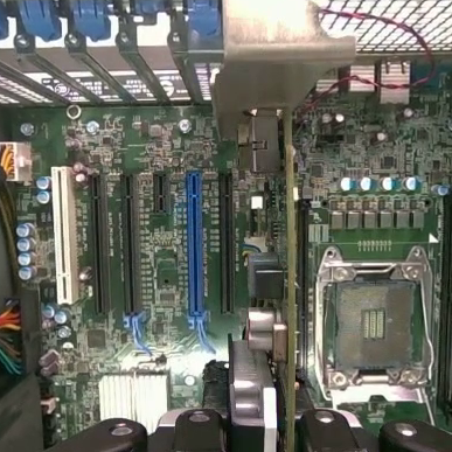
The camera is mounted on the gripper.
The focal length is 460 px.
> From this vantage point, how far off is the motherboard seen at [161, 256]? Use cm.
29.7
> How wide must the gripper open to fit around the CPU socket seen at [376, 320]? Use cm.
7.6
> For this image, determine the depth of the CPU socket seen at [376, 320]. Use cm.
30.0
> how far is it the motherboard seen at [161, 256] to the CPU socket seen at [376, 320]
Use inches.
5.8
